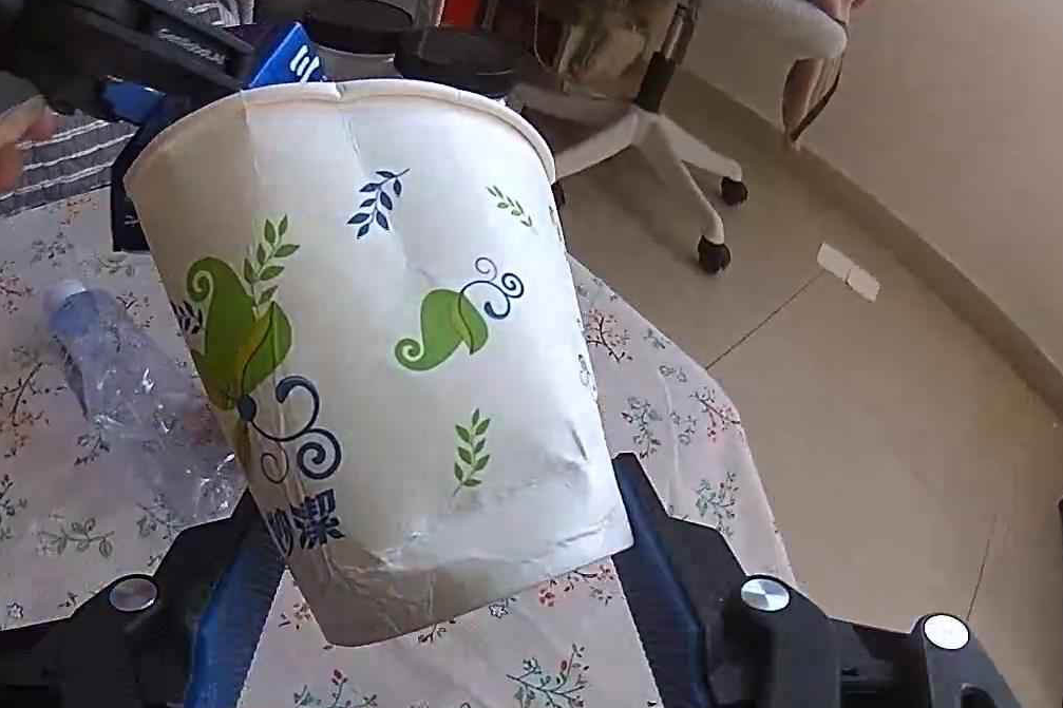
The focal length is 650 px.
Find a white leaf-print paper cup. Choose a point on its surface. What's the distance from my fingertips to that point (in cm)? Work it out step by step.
Where the fingertips would meet: at (460, 488), depth ≈ 12.9 cm
White leaf-print paper cup: at (357, 250), depth ≈ 8.6 cm
Forward = object depth - fingertip depth = 8.6 - 12.9 = -4.3 cm
Right of the fingertips ≈ -1.4 cm
Down from the fingertips ≈ -4.4 cm
Total distance = √(forward² + right² + down²) = √((-4.3)² + (-1.4)² + (-4.4)²) = 6.3 cm
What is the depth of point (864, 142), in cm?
140.2
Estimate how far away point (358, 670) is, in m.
0.278
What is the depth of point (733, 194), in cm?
130.7
